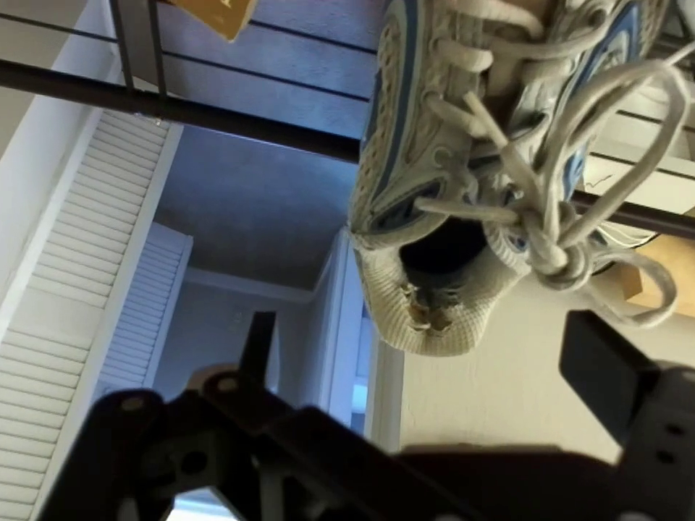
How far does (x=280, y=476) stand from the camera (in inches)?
3.65

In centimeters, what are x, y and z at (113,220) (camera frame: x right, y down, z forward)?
(-62.4, -10.7, 138.8)

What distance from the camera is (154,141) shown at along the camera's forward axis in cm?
157.0

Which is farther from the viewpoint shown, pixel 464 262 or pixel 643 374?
pixel 464 262

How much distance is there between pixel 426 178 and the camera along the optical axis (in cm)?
18.4

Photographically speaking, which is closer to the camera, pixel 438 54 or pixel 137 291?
pixel 438 54

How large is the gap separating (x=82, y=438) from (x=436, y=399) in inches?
35.09

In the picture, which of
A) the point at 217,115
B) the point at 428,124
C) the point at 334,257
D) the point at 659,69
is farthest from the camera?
the point at 334,257

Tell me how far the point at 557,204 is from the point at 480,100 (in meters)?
0.042

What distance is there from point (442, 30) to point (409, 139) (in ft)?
0.118

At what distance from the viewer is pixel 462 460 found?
94mm

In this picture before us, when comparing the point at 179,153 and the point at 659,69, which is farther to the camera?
the point at 179,153

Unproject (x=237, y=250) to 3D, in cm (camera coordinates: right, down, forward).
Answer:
(-52.8, -4.7, 252.7)

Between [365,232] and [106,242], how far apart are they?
131.5 cm

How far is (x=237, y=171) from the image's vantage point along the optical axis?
2.034 m

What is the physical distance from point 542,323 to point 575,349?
97.4cm

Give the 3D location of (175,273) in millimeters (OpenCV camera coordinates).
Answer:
(-734, 54, 2234)

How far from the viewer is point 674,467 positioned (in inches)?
3.33

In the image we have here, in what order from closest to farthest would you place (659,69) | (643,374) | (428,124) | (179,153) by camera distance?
(643,374) → (659,69) → (428,124) → (179,153)

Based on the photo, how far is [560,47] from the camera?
0.163 m

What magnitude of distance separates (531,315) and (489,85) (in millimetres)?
965

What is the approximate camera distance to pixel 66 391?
116.9 cm

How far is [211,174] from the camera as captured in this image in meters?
2.054
